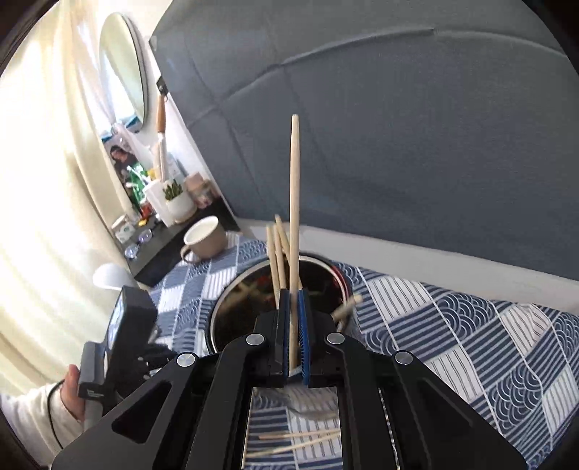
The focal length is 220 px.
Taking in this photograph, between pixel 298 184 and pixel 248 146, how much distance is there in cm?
31.0

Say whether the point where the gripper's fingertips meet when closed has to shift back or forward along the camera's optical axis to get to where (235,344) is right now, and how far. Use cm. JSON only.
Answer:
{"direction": "back", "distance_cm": 5.4}

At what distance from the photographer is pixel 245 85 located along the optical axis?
0.301 metres

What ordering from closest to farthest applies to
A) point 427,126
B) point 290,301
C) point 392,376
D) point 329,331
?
point 392,376
point 329,331
point 290,301
point 427,126

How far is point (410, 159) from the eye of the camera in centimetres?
23.5

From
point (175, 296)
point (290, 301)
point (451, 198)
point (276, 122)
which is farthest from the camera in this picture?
point (175, 296)

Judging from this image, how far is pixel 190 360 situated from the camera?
6.3cm

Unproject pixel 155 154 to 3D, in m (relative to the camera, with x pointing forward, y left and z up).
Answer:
(0.487, 0.357, 0.232)

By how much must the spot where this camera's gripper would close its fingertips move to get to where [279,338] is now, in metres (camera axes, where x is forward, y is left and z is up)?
(-0.048, 0.005, -0.002)

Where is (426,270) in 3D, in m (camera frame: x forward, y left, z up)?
(0.289, -0.207, -0.046)

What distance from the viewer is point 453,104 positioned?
0.152m

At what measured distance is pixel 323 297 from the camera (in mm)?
156

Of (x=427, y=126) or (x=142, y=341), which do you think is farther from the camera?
(x=427, y=126)

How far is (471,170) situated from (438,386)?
0.821 ft

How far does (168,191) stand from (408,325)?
65.1 cm

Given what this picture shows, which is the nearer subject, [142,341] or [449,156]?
[142,341]

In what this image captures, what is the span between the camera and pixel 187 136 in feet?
1.735

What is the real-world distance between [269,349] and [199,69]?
0.486 metres

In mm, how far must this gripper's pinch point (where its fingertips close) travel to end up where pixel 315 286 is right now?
38

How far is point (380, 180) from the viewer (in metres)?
0.287

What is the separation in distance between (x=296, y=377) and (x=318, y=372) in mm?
54

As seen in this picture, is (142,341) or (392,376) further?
(142,341)

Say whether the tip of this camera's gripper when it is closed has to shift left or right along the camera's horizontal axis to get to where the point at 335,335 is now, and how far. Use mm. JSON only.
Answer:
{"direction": "right", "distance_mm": 17}

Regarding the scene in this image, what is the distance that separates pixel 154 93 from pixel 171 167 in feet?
0.861

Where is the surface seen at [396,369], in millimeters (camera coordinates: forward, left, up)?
(61, -37, -45)

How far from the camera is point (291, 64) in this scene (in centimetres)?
23.2

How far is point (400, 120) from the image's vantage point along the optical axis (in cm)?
20.8
